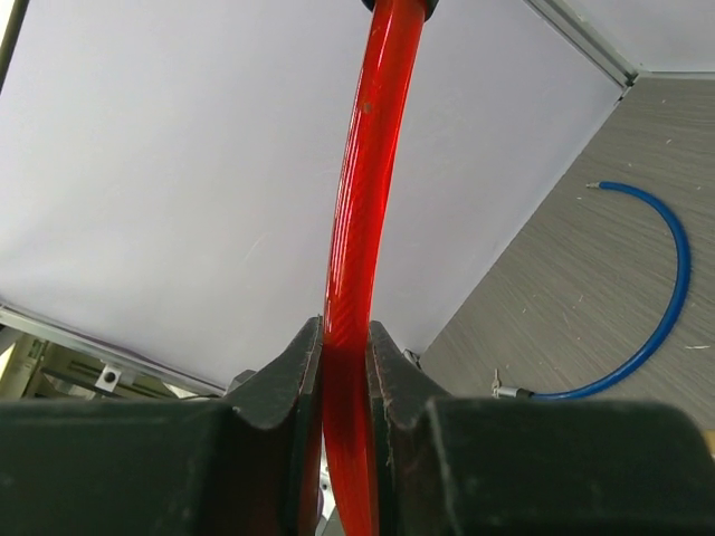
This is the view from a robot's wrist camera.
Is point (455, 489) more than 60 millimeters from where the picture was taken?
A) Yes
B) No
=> B) No
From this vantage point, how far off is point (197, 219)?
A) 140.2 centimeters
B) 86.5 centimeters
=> B) 86.5 centimeters
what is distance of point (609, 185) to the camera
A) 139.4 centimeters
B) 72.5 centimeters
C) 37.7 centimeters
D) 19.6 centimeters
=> B) 72.5 centimeters
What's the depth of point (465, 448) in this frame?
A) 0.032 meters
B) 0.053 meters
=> A) 0.032 meters
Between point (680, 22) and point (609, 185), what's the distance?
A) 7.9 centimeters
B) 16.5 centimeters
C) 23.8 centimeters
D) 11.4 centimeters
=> C) 23.8 centimeters
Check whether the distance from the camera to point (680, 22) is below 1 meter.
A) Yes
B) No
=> A) Yes
